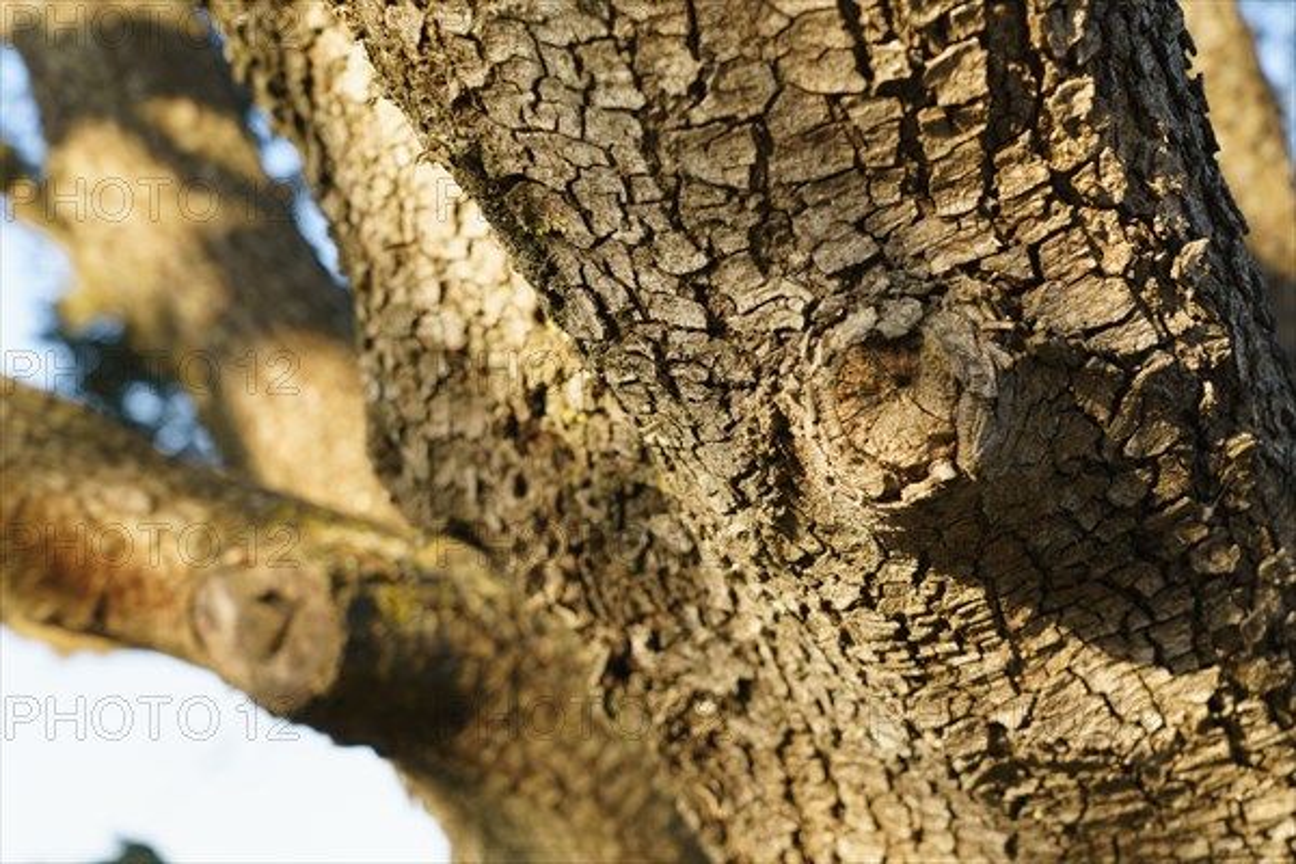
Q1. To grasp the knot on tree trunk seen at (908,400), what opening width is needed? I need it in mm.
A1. The real-world width of the knot on tree trunk seen at (908,400) is close to 75 mm.

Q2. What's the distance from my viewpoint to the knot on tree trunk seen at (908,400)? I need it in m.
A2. The z-distance from the camera to the knot on tree trunk seen at (908,400) is 0.677 m.

